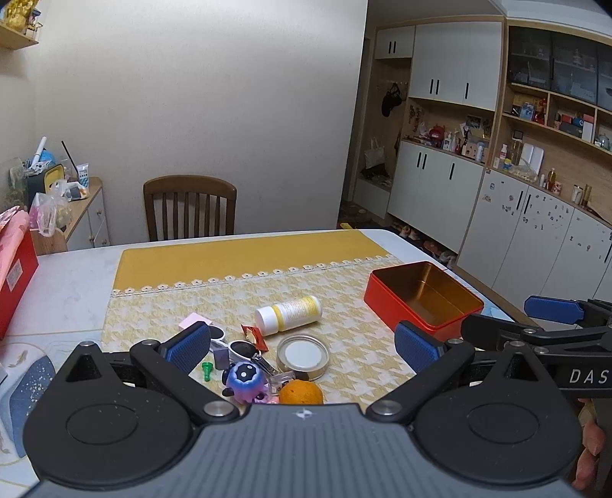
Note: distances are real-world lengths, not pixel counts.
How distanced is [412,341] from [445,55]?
2.81m

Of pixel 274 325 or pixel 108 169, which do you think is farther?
pixel 108 169

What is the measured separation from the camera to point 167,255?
0.62 m

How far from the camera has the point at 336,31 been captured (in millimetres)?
1149

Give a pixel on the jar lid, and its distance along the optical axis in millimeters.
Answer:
(303, 357), 390 millimeters

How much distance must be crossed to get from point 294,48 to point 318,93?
271 mm

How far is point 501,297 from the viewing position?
183.9 cm

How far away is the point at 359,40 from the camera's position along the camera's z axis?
121.6 cm

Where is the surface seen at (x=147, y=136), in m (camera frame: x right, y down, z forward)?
(-0.678, -0.520, 1.041)

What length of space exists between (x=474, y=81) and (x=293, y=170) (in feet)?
5.81

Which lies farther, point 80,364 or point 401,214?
point 401,214

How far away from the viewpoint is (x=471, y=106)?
1.82 metres

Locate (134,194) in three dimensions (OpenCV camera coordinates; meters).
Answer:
(-0.773, -0.279, 1.131)

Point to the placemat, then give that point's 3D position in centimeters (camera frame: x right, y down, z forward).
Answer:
(244,284), at (-11.6, 5.7, 56.5)

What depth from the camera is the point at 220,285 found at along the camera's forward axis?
54.8cm

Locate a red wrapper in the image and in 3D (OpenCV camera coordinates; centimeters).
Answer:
(252,332), at (-7.6, 11.6, 41.6)

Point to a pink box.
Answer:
(194, 320)

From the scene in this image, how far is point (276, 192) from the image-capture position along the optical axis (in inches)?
57.55

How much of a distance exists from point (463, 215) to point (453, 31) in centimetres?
170.2

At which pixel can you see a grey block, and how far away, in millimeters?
(220, 358), 364 millimeters

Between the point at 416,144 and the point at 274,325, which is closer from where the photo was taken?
the point at 274,325

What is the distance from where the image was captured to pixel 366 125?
121.95 inches

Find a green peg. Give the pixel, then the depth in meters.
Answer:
[206, 371], 0.356 meters
